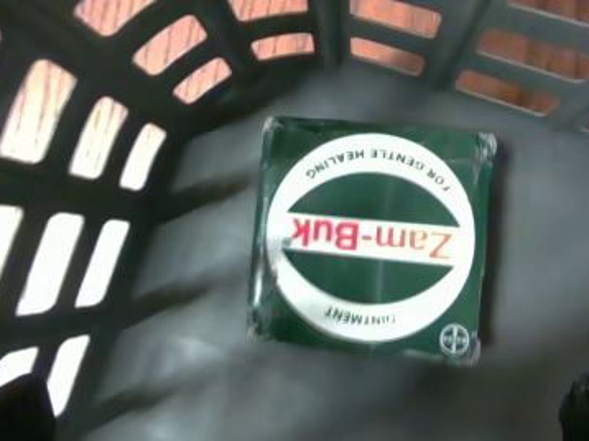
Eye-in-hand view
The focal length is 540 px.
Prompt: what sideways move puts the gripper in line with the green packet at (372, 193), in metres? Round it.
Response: 0.02 m right, roughly.

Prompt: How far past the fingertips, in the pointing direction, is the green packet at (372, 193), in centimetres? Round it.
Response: 7 cm forward.

